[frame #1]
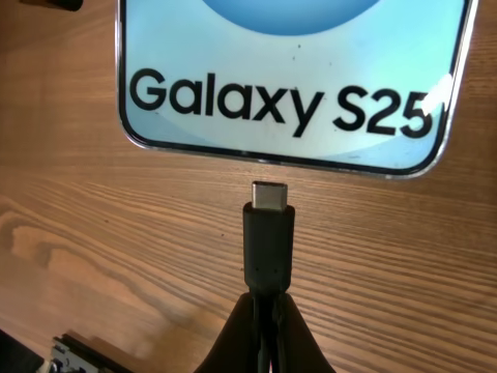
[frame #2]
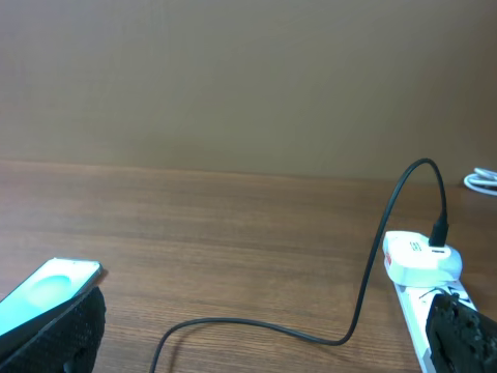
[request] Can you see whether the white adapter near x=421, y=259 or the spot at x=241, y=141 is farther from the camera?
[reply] the spot at x=241, y=141
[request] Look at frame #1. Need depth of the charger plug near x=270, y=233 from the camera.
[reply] 3.4 in
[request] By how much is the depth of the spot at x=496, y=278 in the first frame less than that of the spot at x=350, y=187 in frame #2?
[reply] 14.0 in
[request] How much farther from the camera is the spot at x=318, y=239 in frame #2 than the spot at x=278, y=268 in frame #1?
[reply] 14.3 in
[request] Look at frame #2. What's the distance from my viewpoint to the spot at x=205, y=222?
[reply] 19.3 in
